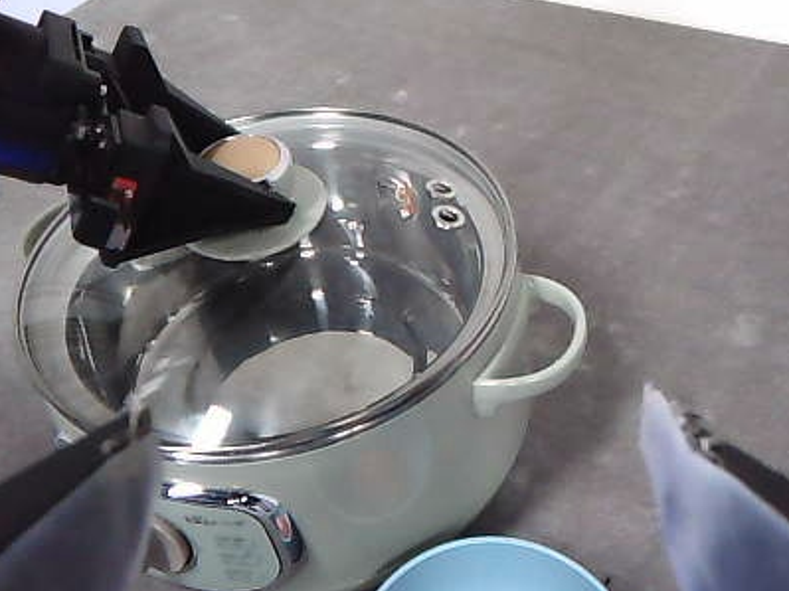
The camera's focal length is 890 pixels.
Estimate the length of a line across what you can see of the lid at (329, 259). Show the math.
True size ≈ 23.0 cm
Endpoints: (58, 406), (488, 174)
Apparent size = √((488 − 58)² + (406 − 174)²) = 489 px
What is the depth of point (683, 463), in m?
0.118
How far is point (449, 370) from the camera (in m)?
0.373
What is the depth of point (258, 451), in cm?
35.0
